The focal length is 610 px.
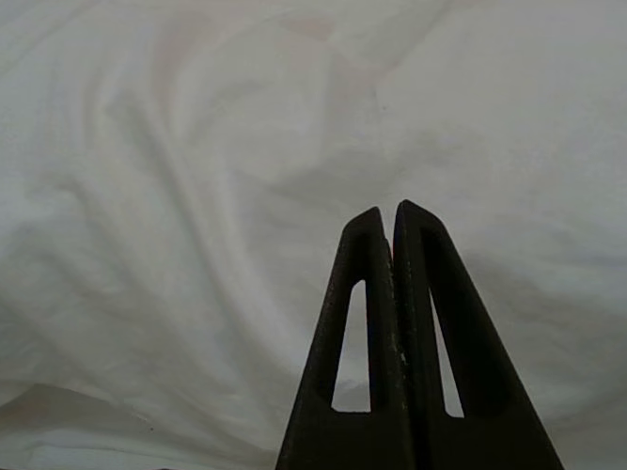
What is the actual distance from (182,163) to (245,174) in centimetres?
3.2

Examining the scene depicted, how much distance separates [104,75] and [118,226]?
0.08 meters

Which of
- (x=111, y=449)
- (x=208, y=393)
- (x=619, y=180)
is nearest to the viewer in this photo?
(x=619, y=180)

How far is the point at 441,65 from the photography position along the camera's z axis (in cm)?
29.5

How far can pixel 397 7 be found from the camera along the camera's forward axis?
0.41 metres

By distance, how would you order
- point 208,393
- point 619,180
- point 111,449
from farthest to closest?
1. point 111,449
2. point 208,393
3. point 619,180

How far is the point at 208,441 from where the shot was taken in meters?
0.36

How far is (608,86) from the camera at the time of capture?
27.0 centimetres

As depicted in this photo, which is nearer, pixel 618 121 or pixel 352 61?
pixel 618 121

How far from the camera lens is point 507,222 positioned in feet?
0.85

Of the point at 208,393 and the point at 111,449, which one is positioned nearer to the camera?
the point at 208,393

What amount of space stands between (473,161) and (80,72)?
0.21m

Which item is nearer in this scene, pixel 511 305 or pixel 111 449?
pixel 511 305

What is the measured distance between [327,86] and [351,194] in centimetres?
7.8

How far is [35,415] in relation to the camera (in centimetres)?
47.4

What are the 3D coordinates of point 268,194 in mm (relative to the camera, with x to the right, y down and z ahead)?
(-22, -20, 303)

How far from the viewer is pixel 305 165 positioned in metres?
0.30

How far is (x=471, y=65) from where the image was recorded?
29.1cm

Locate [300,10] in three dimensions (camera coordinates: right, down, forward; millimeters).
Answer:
(-9, -149, 409)

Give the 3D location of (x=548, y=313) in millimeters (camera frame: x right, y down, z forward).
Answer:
(101, 33, 256)

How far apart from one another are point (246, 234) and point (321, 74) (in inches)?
4.12

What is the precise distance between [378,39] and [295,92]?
0.07 m

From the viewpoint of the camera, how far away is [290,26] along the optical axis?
0.37 meters
